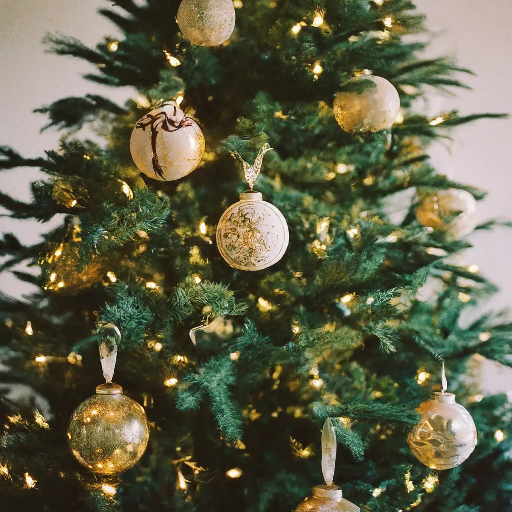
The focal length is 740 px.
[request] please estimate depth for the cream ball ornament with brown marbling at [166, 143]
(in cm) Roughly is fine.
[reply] 73 cm
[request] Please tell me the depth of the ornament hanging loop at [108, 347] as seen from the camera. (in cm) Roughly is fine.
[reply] 75 cm
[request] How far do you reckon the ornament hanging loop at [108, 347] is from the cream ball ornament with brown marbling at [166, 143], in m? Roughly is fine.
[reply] 0.22 m
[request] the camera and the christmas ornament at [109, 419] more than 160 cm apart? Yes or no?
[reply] No
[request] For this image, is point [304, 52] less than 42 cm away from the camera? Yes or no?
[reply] No
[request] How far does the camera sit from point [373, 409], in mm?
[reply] 749 mm
